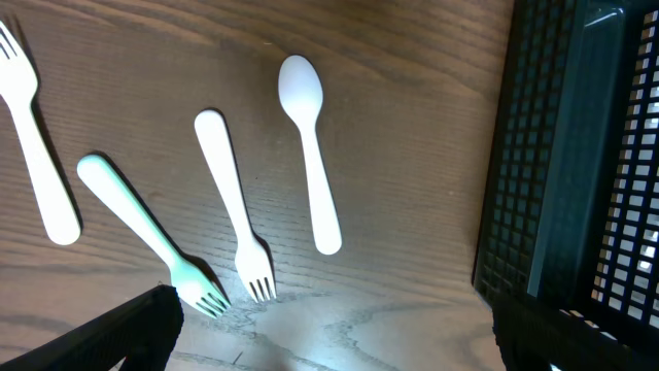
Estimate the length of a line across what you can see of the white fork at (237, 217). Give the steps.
True span ≈ 16.0 cm
Edge pixels: (203, 112), (264, 300)
Apparent span = √((264 − 203)² + (300 − 112)²) = 198 px
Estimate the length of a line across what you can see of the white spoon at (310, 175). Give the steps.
True span ≈ 15.9 cm
Edge pixels: (295, 56), (321, 252)
Apparent span = √((321 − 295)² + (252 − 56)²) = 198 px
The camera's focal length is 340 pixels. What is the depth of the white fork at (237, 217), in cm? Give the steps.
Distance = focal length × true span ÷ apparent span = 340 × 16.0 ÷ 198 = 27.5 cm
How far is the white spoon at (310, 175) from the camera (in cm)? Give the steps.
Distance = focal length × true span ÷ apparent span = 340 × 15.9 ÷ 198 = 27.3 cm
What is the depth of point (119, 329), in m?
0.072
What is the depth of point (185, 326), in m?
0.276
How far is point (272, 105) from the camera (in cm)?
26.4
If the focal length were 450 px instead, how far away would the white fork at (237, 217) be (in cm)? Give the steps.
Distance = focal length × true span ÷ apparent span = 450 × 16.0 ÷ 198 = 36.4 cm
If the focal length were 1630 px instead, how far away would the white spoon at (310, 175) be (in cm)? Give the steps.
Distance = focal length × true span ÷ apparent span = 1630 × 15.9 ÷ 198 = 130.9 cm
